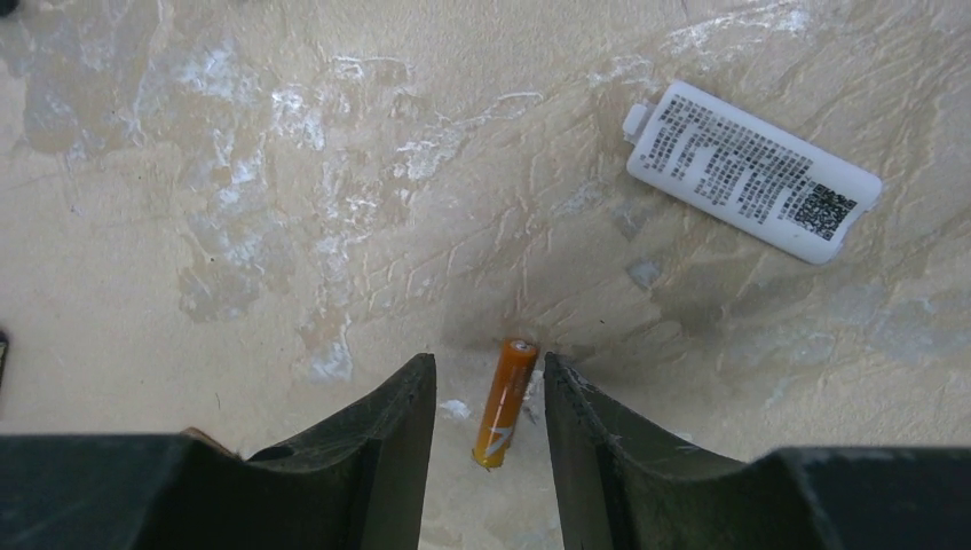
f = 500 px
The battery at column 506, row 401 is at a depth of 15.2 cm.
The white cover at column 755, row 172 has a width of 2.4 cm.
In reality, the square code at column 822, row 212 is 1.1 cm wide.
